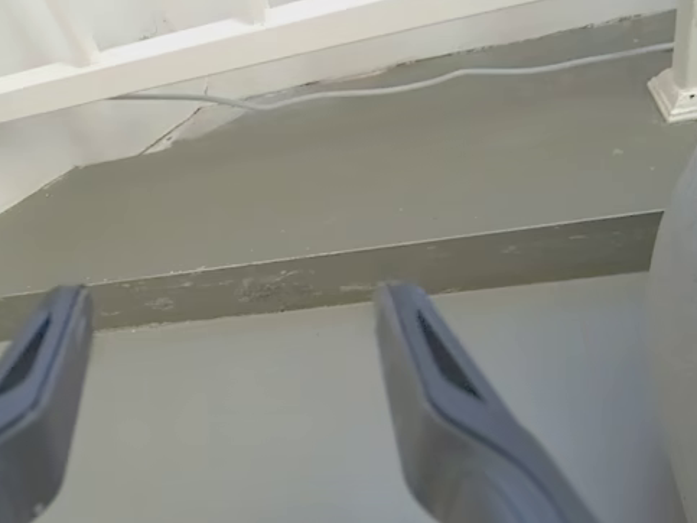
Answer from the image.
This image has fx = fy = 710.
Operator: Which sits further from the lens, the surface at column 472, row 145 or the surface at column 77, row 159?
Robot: surface at column 77, row 159
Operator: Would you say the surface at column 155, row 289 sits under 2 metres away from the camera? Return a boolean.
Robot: True
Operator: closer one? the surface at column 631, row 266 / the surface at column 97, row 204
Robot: surface at column 631, row 266
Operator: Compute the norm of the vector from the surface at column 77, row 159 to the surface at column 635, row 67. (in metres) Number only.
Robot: 0.719
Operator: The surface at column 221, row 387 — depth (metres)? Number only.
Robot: 0.716
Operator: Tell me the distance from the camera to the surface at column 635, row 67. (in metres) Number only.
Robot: 0.840
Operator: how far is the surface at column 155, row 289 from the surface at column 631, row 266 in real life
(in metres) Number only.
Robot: 0.477
